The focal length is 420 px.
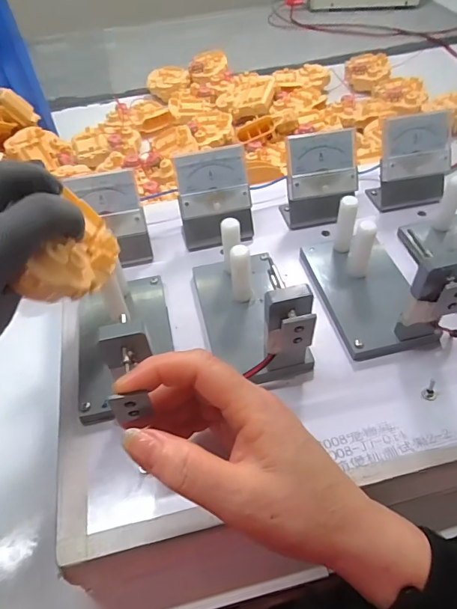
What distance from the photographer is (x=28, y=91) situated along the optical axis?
0.58 metres

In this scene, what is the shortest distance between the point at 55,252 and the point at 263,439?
15.2 cm

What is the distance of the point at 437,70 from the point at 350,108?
30.0cm

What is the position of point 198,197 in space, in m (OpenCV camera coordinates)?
(-0.027, -0.095, 0.376)

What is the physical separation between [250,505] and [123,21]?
1.54 m

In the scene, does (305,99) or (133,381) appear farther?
(305,99)

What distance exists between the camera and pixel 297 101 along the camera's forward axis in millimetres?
672

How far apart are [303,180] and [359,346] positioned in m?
0.17

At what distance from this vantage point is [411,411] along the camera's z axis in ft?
0.93

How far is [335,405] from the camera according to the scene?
0.29 metres

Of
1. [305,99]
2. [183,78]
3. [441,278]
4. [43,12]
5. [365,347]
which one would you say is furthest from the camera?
[43,12]

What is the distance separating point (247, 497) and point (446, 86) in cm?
83.0

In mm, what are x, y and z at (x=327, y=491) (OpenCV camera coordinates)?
(48, 90, 203)

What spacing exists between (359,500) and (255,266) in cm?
21.2

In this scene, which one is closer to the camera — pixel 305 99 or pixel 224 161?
pixel 224 161

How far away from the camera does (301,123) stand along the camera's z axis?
612mm

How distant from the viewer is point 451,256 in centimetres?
36.9

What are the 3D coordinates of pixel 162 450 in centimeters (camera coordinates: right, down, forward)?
(-3.0, 6.7, 19.5)

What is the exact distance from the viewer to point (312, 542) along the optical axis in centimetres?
19.2

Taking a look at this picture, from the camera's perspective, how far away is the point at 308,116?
2.066 ft

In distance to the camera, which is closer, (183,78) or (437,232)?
(437,232)

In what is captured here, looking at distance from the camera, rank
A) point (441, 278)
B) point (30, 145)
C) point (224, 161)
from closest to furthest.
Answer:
1. point (441, 278)
2. point (224, 161)
3. point (30, 145)

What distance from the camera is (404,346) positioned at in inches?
12.30
